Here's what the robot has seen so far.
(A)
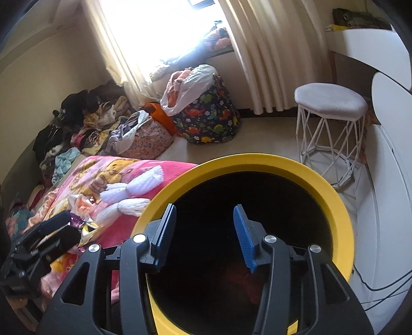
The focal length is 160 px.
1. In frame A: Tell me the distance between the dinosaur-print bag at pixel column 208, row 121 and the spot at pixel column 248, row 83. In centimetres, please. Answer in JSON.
{"result_cm": 41.8}
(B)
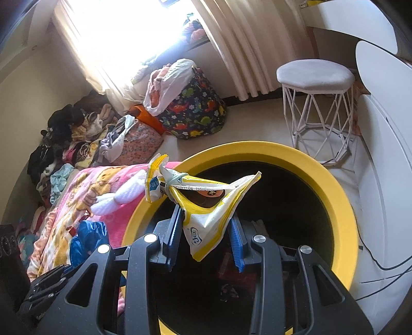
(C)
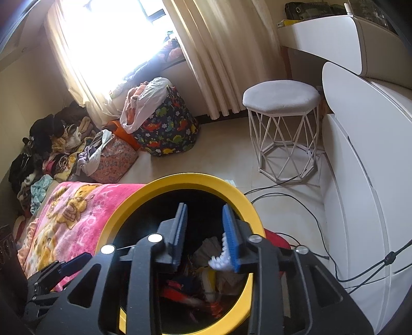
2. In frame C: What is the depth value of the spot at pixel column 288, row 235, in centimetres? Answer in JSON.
{"result_cm": 57.7}
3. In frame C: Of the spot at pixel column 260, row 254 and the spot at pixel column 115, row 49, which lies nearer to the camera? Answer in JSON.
{"result": "spot at pixel column 260, row 254"}
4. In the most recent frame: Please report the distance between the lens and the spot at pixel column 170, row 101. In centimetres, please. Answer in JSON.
{"result_cm": 106.2}
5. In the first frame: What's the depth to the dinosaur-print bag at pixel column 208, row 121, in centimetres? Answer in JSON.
{"result_cm": 111.7}
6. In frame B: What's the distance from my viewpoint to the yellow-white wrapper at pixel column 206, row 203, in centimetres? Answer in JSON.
{"result_cm": 12.1}
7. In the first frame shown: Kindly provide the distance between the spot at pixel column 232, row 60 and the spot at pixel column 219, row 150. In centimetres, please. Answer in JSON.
{"result_cm": 75.4}
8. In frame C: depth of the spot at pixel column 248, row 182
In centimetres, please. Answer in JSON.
{"result_cm": 86.1}
